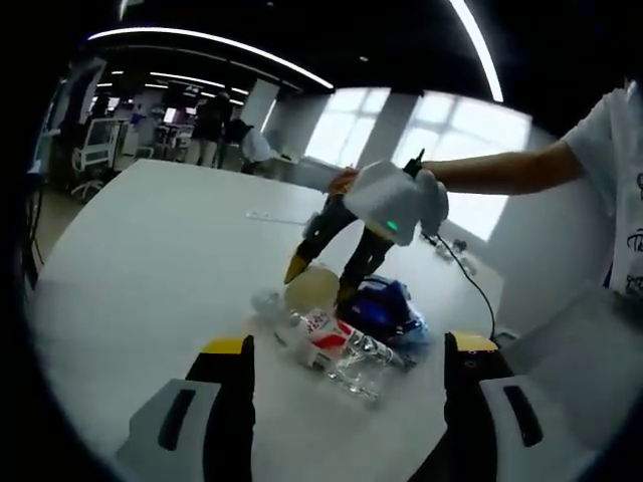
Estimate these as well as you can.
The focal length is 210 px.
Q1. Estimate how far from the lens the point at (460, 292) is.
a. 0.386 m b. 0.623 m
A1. b.

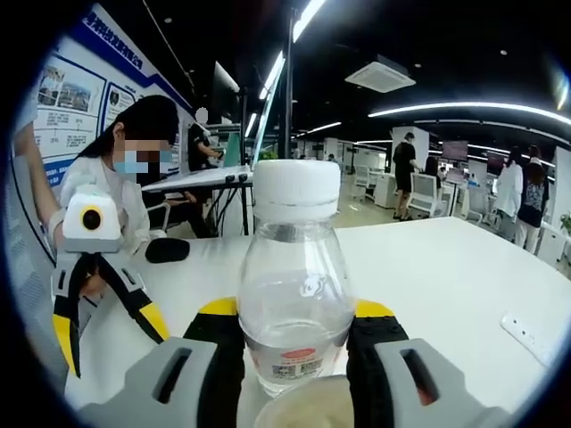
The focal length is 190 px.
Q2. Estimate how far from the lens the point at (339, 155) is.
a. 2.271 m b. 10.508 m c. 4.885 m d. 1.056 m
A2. c.

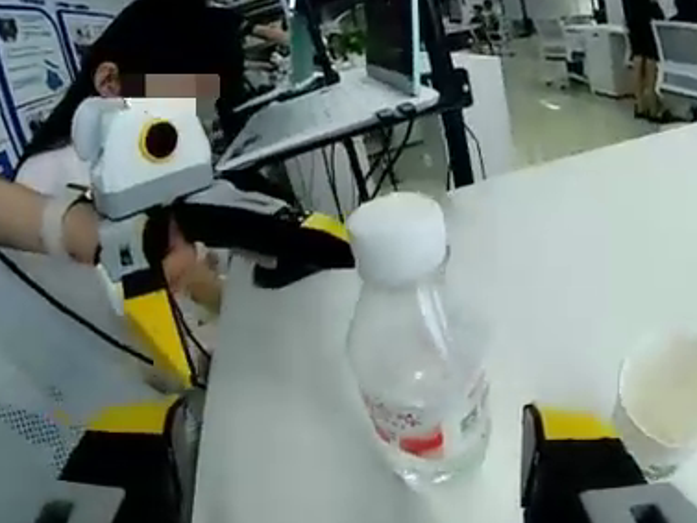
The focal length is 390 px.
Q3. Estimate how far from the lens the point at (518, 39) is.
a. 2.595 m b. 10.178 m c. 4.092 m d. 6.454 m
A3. c.

